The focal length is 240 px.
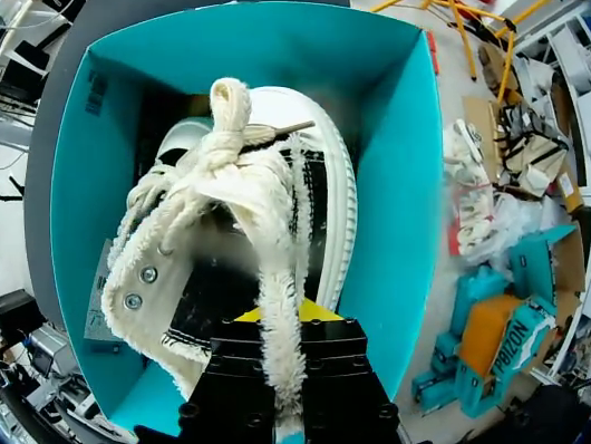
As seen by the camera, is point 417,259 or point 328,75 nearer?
point 417,259

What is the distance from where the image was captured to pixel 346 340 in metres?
0.075

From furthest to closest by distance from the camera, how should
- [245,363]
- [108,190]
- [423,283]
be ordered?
[108,190]
[423,283]
[245,363]

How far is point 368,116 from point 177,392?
0.395 meters

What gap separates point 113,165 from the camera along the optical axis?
19.2 centimetres

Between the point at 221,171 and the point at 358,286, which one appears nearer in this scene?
the point at 221,171

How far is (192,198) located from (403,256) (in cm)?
14.2

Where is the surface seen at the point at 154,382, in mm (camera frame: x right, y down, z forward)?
(-189, 220, 221)

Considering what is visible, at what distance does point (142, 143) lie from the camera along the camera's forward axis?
23.7 cm

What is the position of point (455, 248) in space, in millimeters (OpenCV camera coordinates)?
(852, 147, 1041)

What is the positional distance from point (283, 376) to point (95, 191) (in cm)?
23.5

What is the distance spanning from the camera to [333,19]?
0.393 feet

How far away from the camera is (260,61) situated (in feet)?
0.601

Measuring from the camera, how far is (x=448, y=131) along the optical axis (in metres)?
1.011

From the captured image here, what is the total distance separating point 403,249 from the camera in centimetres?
15.8

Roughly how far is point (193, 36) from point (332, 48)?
11.8 cm

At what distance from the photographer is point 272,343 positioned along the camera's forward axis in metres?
0.070
